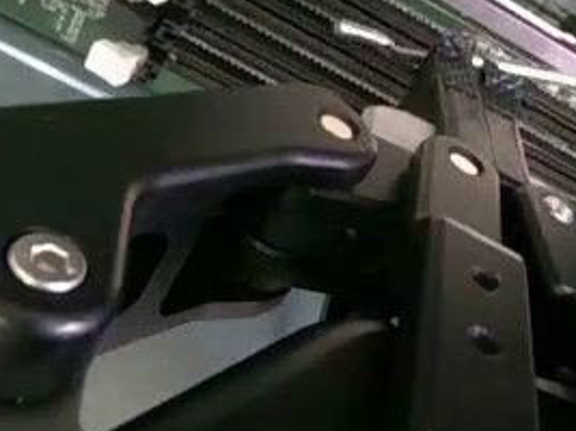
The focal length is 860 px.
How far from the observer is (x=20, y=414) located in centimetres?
7.5

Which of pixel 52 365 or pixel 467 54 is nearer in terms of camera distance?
pixel 52 365

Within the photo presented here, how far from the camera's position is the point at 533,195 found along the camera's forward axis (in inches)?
4.73

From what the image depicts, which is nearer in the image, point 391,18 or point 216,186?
point 216,186

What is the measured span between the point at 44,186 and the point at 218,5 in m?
0.102

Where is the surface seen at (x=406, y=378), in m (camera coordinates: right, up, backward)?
(0.011, -0.014, -0.076)

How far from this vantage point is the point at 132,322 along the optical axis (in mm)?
97

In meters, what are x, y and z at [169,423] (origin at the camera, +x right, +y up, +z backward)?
(-0.009, -0.016, -0.070)

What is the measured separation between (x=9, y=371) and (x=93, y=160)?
2.4cm

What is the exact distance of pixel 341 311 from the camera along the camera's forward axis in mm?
111

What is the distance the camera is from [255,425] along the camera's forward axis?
0.238ft

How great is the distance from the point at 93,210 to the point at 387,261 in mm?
39

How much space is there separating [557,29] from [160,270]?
10.4cm

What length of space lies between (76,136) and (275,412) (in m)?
0.036

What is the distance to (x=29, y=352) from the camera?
7.1cm

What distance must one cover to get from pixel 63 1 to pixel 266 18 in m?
0.044

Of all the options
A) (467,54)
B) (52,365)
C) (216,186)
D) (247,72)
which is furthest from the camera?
(247,72)

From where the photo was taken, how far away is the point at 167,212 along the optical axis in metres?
0.093

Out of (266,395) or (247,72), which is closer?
(266,395)

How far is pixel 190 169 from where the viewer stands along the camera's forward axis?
93 mm

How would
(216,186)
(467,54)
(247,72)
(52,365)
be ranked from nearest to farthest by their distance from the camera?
(52,365) < (216,186) < (467,54) < (247,72)

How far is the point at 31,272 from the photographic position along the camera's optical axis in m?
0.073

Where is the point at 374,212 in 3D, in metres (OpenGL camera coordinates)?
(0.011, 0.000, -0.110)
